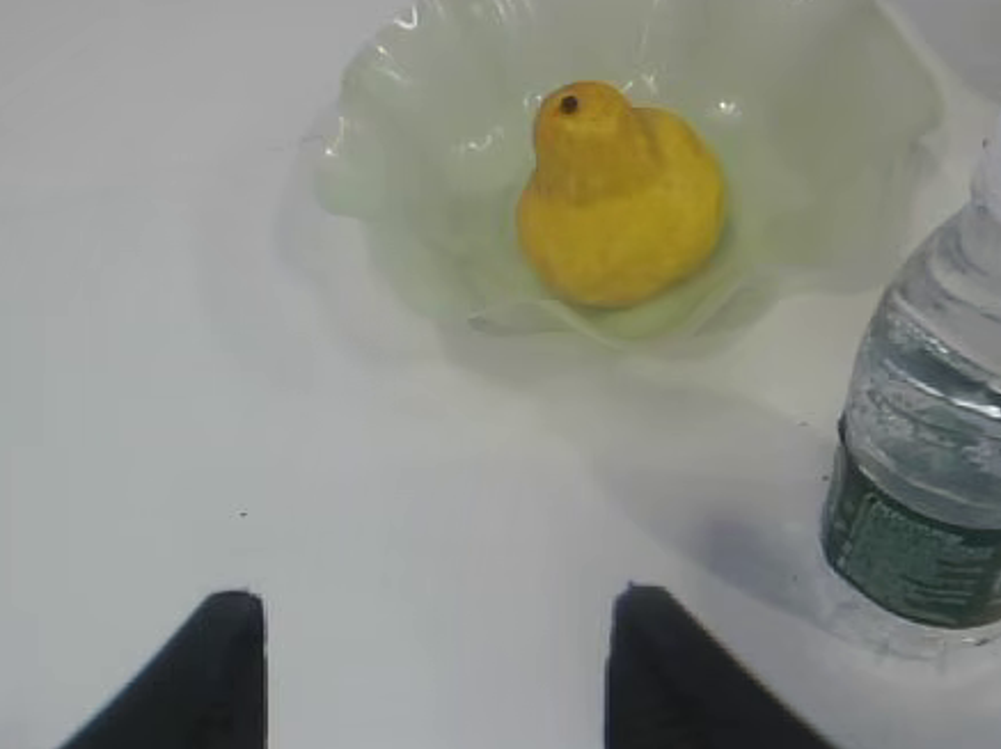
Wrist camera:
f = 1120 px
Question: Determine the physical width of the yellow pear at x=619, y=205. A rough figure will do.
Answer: Approx. 7 centimeters

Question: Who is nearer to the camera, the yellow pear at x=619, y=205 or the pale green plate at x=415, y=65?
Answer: The yellow pear

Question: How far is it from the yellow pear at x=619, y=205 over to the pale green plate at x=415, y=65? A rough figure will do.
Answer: Approx. 13 centimeters

